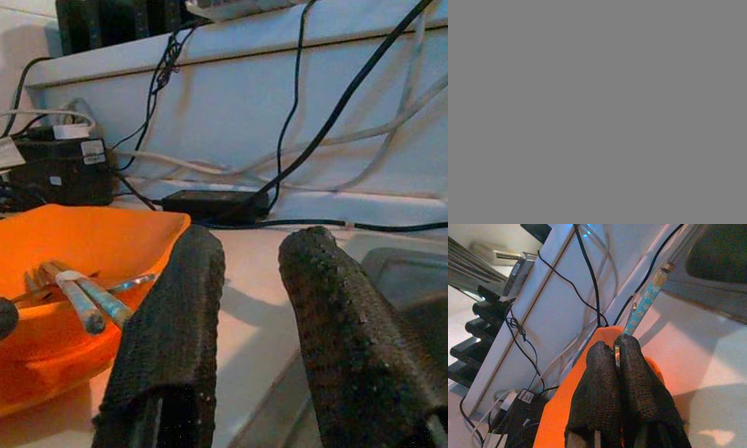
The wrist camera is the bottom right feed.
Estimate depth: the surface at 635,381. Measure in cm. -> Approx. 6.4 cm
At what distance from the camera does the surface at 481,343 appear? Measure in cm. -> Approx. 57.8 cm
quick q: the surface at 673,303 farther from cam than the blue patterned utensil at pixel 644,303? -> Yes
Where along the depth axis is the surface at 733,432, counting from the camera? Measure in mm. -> Approx. 108 mm
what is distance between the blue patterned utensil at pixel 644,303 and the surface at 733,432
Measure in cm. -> Approx. 9.0 cm
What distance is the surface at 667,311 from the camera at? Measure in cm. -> Approx. 26.4 cm
